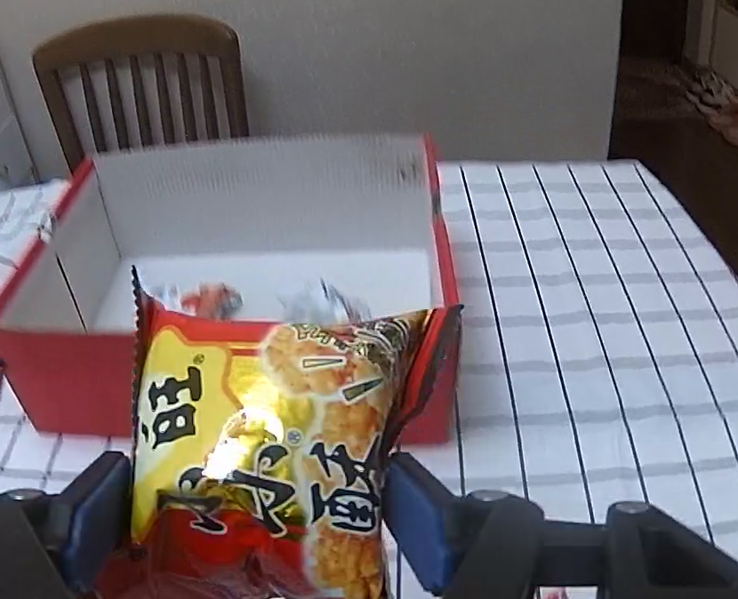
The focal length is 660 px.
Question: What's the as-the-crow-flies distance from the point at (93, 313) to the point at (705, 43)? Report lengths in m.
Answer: 3.057 m

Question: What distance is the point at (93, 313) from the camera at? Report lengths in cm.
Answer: 49.8 cm

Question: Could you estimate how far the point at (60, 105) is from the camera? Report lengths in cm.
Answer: 120.2 cm

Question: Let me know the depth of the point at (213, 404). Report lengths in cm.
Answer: 12.9 cm

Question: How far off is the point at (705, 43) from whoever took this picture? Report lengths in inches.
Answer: 104.1 in

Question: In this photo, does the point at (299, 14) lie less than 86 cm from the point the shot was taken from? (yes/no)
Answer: No

